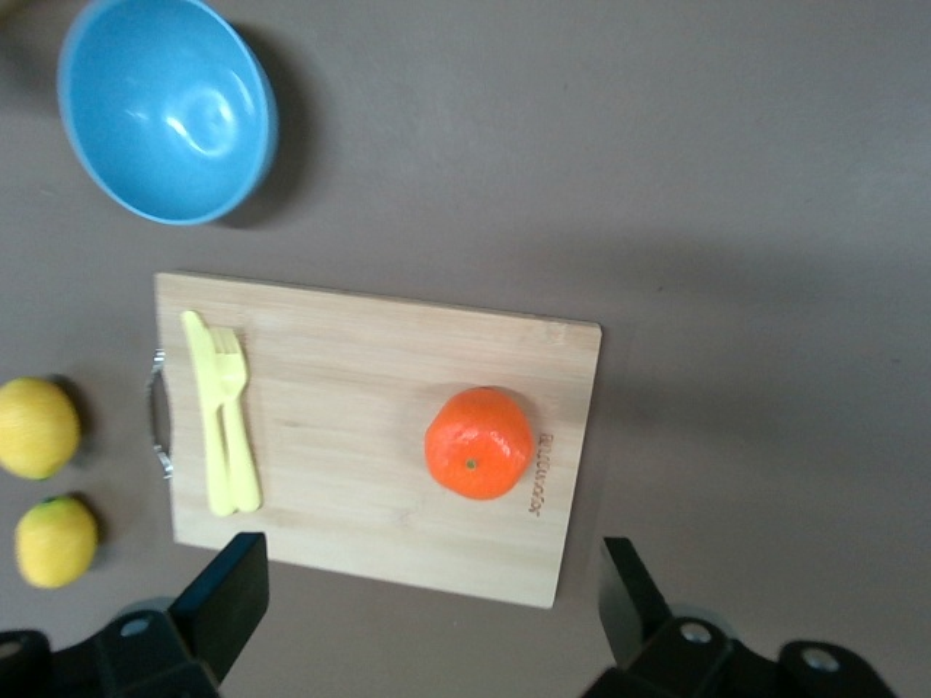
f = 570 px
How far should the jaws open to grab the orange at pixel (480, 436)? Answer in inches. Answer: I'd say 2.7in.
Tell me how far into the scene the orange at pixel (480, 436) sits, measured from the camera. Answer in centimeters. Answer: Approximately 36.2cm.
